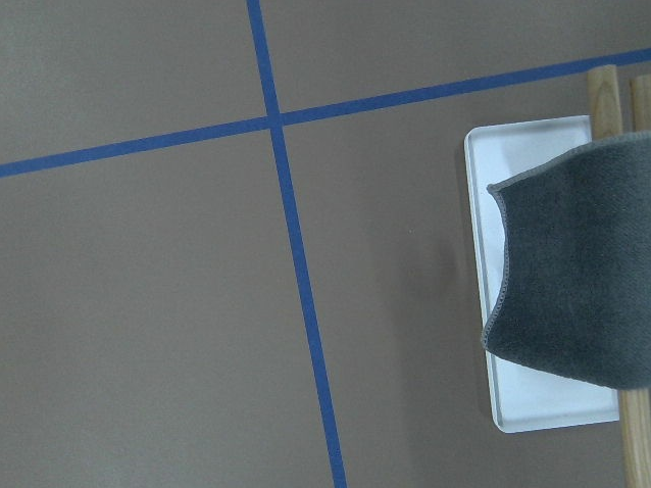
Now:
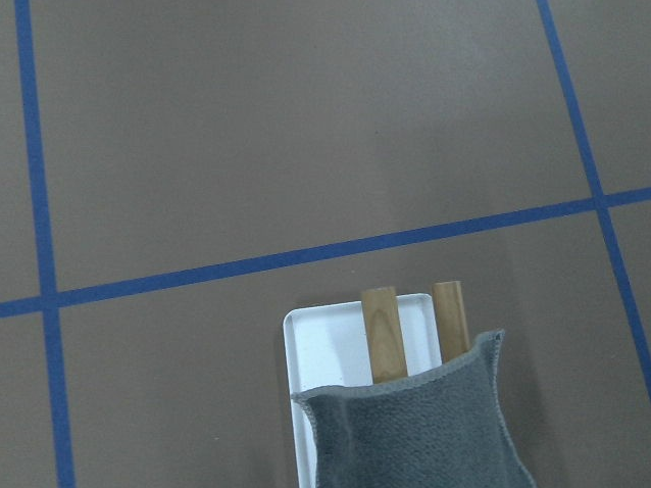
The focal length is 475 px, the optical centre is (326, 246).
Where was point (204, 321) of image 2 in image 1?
[398, 138]
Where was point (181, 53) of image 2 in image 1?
out of view
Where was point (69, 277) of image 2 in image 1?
[288, 101]
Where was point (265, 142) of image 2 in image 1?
out of view
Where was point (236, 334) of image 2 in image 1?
[424, 149]
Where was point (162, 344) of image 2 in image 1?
[365, 156]
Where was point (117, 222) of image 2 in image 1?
[324, 54]
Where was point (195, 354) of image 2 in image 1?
[391, 165]
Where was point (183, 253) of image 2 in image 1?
[379, 81]
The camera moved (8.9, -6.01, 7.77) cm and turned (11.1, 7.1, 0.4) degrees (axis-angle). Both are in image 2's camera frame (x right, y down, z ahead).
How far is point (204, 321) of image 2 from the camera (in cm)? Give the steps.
Same point in image 1: (398, 138)
Lens distortion: small
Without the rotation = (398, 138) rotated by (-11.1, -7.1, -0.4) degrees = (337, 232)
Shift in x = 337 − 204 = 133 px
Pixels from centre = 337 − 326 = 11 px
Depth = (focal length × move right − pixels from centre × move ahead) ÷ shift = (475 × 8.9 − 11 × 7.77) ÷ 133 = (4227.5 − 85.47) ÷ 133 = 4142.03 ÷ 133 = 31.1 cm
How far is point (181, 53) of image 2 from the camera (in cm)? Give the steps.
Same point in image 1: out of view, so can't triangulate
Estimated depth ≈ 34.1 cm
